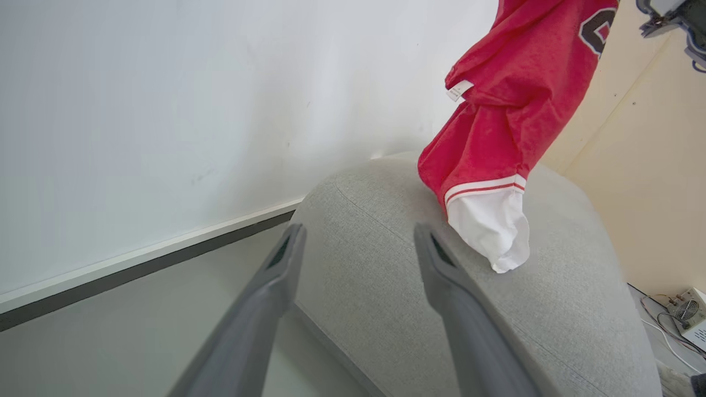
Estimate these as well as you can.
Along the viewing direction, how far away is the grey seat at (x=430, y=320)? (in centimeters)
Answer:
33.0 centimeters.
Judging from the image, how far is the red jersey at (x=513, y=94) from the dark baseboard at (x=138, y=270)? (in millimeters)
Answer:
669 millimeters.
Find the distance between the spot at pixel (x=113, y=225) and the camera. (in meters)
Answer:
0.426 meters.
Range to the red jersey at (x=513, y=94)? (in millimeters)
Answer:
291 millimeters.
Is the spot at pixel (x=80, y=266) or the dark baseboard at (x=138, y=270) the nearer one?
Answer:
The spot at pixel (x=80, y=266).
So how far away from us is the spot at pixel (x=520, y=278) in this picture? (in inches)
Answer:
13.5 inches.
